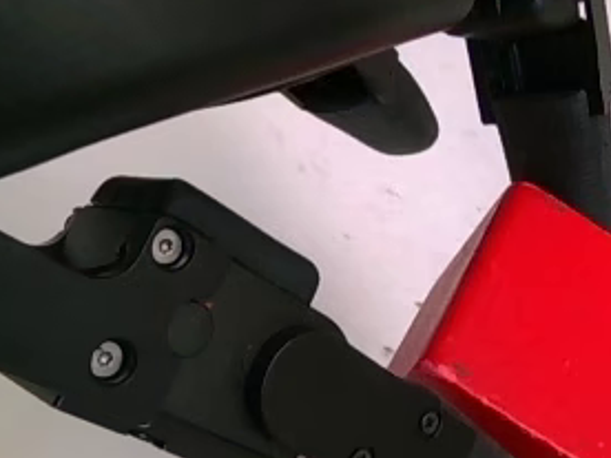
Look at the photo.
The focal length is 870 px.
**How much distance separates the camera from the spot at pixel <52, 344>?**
It's 82 millimeters away.

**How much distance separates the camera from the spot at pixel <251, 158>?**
It's 314 millimeters away.

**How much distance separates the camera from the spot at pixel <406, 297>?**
It's 288 millimeters away.

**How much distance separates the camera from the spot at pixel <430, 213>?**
It's 319 millimeters away.

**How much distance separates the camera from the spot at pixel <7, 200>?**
It's 272 millimeters away.

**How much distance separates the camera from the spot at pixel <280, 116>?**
It's 333 millimeters away.

